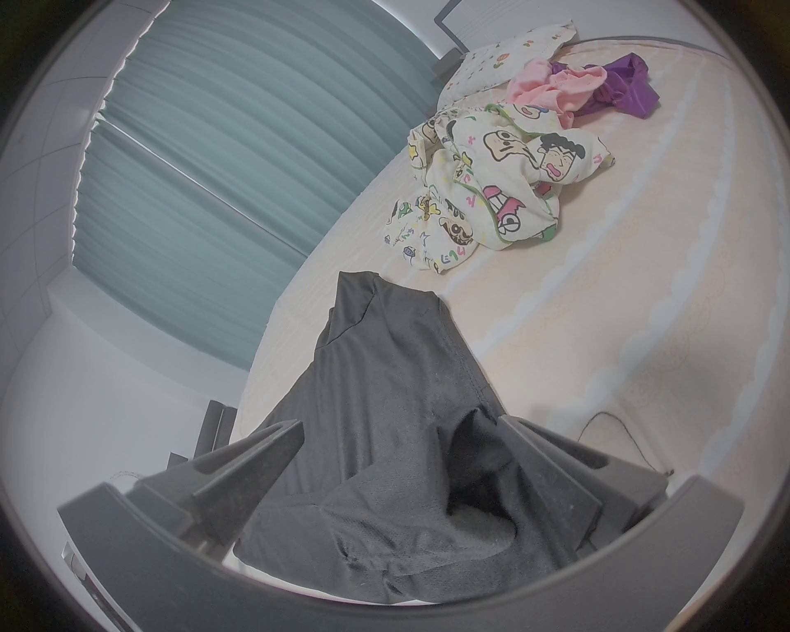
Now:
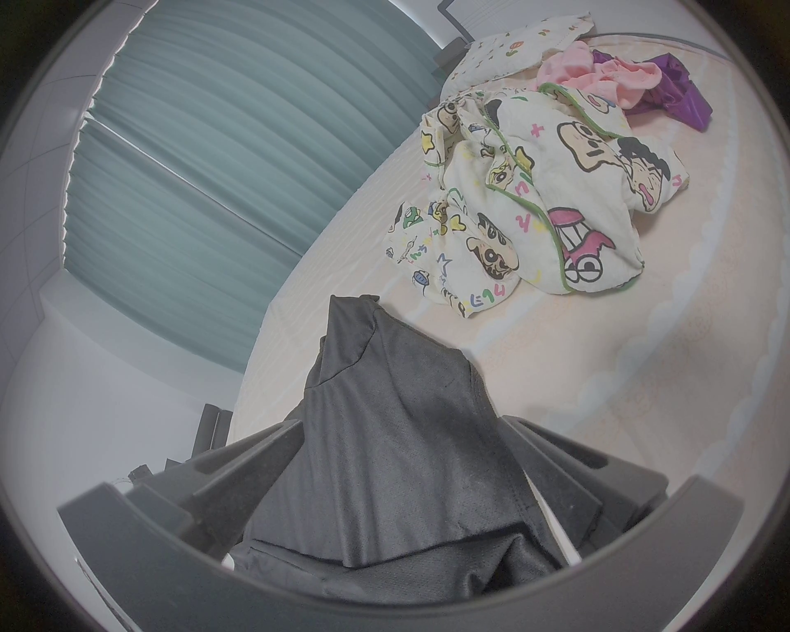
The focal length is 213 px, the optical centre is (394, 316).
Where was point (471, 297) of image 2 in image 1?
[441, 256]
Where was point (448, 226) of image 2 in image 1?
[429, 213]
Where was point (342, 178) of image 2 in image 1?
[345, 182]
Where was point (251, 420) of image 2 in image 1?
[260, 398]
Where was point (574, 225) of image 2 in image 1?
[496, 196]
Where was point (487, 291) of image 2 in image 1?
[452, 252]
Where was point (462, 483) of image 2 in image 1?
[434, 380]
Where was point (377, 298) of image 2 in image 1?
[376, 274]
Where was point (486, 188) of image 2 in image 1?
[452, 182]
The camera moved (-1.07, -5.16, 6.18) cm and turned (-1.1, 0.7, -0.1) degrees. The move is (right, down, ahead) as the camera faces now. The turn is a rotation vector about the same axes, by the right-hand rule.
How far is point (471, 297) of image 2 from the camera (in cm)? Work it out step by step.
Match in image 1: (441, 256)
Lens distortion: small
Corrected for the turn = (441, 256) rotated by (1.1, -0.7, 0.1) degrees = (439, 252)
Parallax in y = 252 - 297 = -45 px
Pixels from centre = 252 - 316 = -64 px
Depth = (focal length * move down - pixels from centre * move ahead) / parallax = (213 * (-5.16) - (-64) * 6.18) / (-45) = (-1099.08 - (-395.52)) / (-45) = -703.56 / (-45) = 15.6 cm
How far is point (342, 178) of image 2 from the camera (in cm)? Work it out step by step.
Match in image 1: (345, 182)
Lens distortion: too large to triangulate
Depth ~ 119.6 cm
